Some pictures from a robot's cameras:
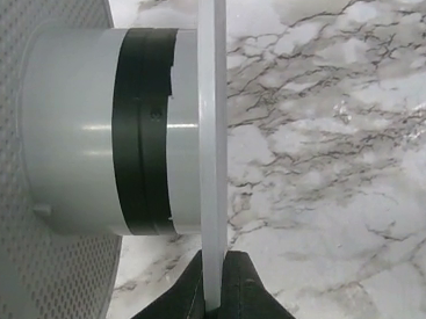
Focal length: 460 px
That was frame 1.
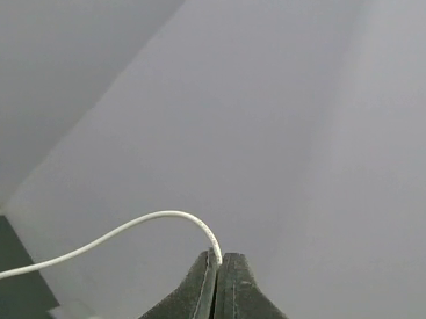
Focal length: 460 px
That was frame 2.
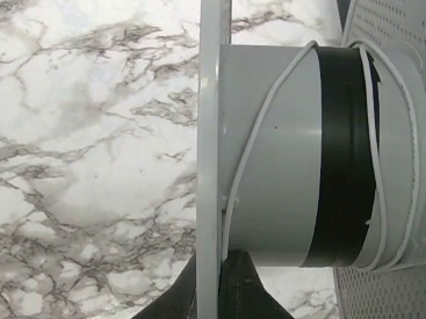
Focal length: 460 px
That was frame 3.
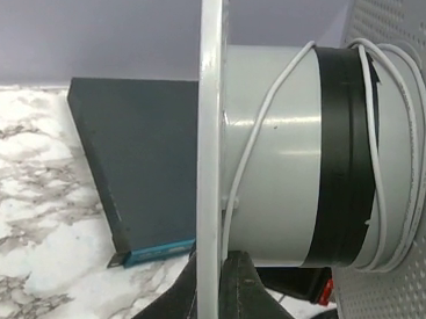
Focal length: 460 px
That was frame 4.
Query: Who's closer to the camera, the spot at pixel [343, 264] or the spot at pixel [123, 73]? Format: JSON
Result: {"value": "spot at pixel [343, 264]"}
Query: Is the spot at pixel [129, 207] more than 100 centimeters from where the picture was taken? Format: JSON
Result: {"value": false}
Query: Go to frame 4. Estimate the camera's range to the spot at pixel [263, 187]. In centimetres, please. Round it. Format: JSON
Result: {"value_cm": 14}
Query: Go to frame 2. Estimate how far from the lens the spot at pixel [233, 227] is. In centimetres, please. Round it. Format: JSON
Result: {"value_cm": 84}
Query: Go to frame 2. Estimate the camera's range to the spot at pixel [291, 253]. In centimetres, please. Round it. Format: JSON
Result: {"value_cm": 80}
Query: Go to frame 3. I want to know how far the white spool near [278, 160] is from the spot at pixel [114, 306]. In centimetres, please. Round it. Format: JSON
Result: {"value_cm": 32}
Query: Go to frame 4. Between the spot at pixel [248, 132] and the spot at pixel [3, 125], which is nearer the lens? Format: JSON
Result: {"value": "spot at pixel [248, 132]"}
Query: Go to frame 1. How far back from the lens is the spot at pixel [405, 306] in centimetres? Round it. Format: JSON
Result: {"value_cm": 30}
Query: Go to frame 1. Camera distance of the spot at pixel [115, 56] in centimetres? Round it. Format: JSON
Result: {"value_cm": 14}
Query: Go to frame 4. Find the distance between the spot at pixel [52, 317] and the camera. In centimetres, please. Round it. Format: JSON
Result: {"value_cm": 51}
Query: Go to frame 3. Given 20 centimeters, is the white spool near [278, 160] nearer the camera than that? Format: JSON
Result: {"value": true}
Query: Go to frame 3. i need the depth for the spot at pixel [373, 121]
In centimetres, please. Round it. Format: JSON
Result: {"value_cm": 13}
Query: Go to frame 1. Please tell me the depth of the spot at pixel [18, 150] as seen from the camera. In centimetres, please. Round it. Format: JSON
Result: {"value_cm": 14}
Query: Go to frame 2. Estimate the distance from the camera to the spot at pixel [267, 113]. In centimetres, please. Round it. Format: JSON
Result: {"value_cm": 83}
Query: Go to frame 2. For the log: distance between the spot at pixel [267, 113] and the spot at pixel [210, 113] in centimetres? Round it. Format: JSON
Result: {"value_cm": 11}
